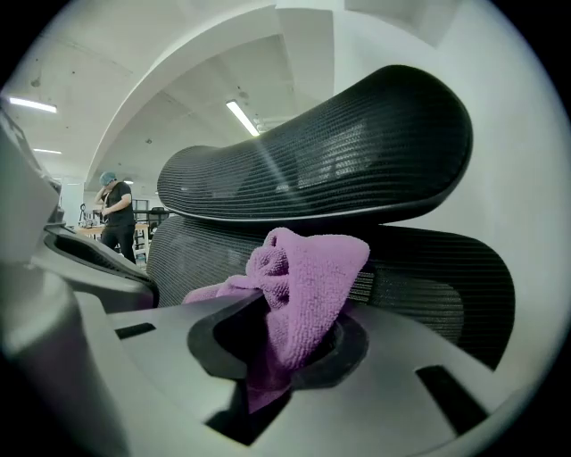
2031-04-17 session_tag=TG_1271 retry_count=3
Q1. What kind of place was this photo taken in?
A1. It was taken indoors, in a room with white walls and long ceiling lights.

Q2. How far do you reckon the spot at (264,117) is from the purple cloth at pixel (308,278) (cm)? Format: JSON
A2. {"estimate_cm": 354.8}

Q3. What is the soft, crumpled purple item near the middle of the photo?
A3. Cloth

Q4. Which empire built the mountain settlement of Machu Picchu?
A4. The Inca Empire built Machu Picchu.

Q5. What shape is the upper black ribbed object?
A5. It is long and curved, with rounded ends.

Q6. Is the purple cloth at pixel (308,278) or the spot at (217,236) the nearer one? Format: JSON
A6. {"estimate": "purple cloth at pixel (308,278)"}

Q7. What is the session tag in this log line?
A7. TG_1271

